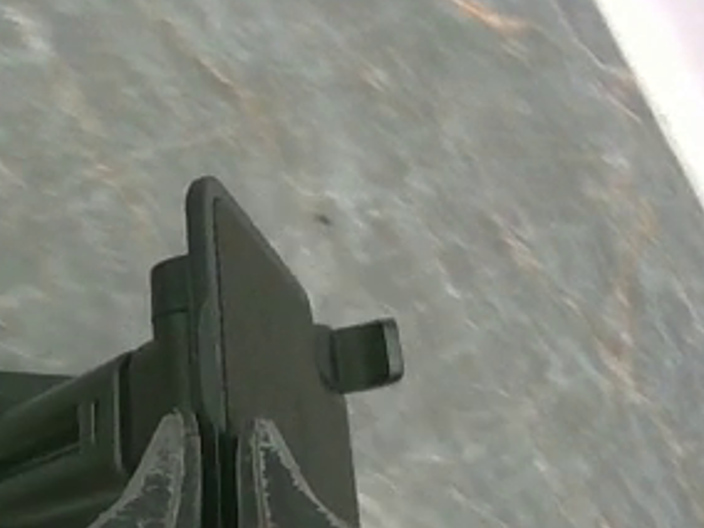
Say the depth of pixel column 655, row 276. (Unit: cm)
Close to 42.0 centimetres.

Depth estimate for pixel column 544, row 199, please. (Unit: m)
Around 0.400 metres.

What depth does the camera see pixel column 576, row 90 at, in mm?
Roughly 438 millimetres from the viewpoint.

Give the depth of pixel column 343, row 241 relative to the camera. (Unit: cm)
33.6 centimetres, roughly.

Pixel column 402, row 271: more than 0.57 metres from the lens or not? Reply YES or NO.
NO.

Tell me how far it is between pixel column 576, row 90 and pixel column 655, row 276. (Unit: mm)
About 87 millimetres.

